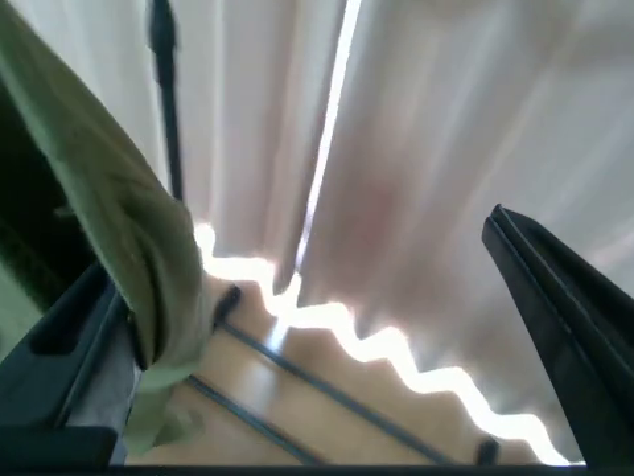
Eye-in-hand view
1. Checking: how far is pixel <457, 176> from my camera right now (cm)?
67.9 cm.
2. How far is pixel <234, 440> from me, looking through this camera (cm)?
98.9 cm.
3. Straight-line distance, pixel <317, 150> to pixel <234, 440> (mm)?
693 mm.
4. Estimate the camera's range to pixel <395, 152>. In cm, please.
70.3 cm.
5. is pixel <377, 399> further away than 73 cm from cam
Yes.
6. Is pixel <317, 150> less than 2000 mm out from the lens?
Yes.
